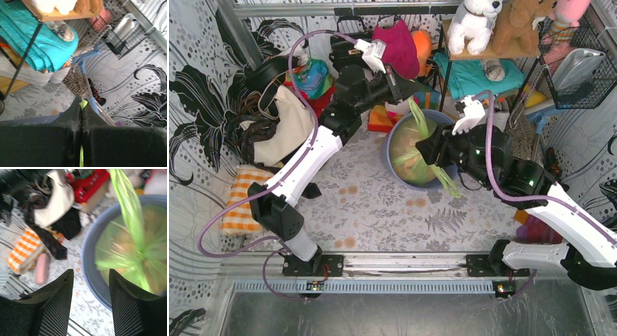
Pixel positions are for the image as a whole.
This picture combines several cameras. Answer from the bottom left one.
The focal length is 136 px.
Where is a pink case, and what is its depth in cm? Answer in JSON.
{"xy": [41, 273], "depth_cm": 65.9}
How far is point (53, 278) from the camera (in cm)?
66.0
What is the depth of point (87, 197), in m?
0.603
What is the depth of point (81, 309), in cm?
54.5
